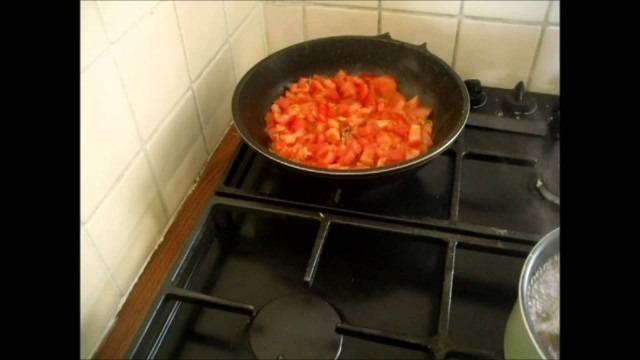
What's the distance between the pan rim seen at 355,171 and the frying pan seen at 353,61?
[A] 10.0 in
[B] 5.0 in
[A]
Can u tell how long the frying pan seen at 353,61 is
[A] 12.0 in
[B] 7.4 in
[A]
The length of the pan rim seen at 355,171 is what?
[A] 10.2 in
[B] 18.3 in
[A]
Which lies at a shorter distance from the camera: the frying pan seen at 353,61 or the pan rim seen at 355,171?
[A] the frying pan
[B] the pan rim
[B]
